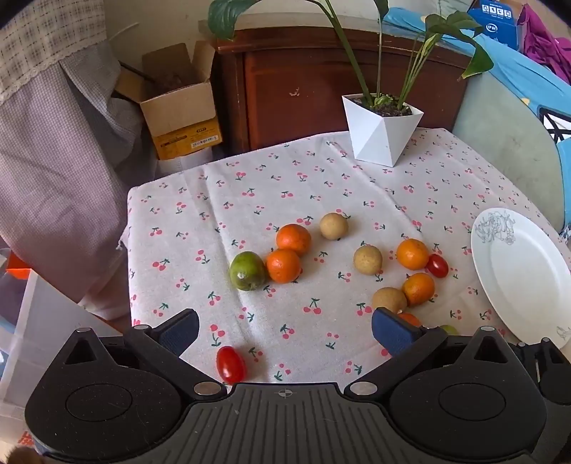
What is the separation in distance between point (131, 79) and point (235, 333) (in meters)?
0.555

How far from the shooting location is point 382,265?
0.247 m

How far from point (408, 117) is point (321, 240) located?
204 mm

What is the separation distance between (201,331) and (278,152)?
10.26 inches

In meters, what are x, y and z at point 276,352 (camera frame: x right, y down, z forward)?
(-0.008, 0.080, 0.193)

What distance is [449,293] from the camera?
22.5 cm

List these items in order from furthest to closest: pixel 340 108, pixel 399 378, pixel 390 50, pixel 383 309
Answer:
pixel 340 108 > pixel 390 50 > pixel 383 309 > pixel 399 378

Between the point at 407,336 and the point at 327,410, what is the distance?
0.214 feet

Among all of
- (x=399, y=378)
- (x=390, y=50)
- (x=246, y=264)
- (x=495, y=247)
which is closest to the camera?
(x=399, y=378)

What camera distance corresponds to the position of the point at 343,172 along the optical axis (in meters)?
0.337

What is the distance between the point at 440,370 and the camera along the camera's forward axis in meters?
0.061

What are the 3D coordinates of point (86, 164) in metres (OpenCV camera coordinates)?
(-0.296, -0.122, 0.300)

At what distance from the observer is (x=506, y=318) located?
189 mm

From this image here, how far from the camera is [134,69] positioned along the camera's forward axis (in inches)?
18.70

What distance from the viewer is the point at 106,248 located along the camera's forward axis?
15.98 inches

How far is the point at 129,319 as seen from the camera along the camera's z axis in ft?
1.762

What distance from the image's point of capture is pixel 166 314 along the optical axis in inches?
8.14

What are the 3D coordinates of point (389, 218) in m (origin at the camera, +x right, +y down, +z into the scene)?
(0.115, -0.032, 0.284)

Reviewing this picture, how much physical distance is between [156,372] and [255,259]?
0.153m

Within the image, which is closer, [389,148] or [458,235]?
[458,235]

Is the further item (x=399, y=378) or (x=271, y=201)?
(x=271, y=201)

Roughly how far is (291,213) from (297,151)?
0.423ft

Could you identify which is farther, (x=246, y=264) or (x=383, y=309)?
(x=246, y=264)
